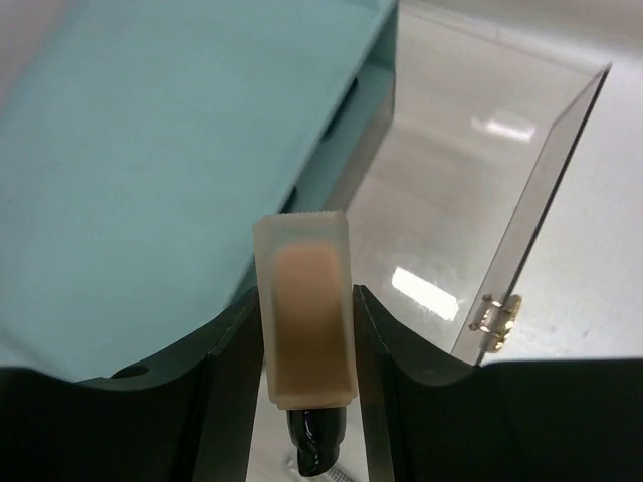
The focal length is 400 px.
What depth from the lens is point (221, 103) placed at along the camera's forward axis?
26.1cm

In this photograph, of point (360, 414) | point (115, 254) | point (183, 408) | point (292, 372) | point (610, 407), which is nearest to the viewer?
point (610, 407)

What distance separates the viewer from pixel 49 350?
0.24 m

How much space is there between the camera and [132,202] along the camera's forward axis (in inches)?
9.95

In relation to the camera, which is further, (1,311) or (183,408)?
(1,311)

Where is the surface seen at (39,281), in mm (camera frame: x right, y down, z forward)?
(-179, 24, 248)

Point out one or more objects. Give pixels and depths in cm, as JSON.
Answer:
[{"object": "tan tube", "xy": [305, 271], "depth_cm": 13.8}]

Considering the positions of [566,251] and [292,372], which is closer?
[292,372]

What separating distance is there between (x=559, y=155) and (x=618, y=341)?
0.19m

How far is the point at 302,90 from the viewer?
0.26 m

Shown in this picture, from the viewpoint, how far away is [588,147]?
0.38m

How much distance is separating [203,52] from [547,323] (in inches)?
13.95

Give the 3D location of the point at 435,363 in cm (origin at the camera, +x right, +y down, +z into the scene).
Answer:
(2.2, 2.3, 7.6)

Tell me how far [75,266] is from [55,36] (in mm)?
181

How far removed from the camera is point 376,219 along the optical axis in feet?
1.29

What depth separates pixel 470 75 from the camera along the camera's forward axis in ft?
1.37

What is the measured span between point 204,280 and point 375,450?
16.7 centimetres

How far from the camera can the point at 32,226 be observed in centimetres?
25.9
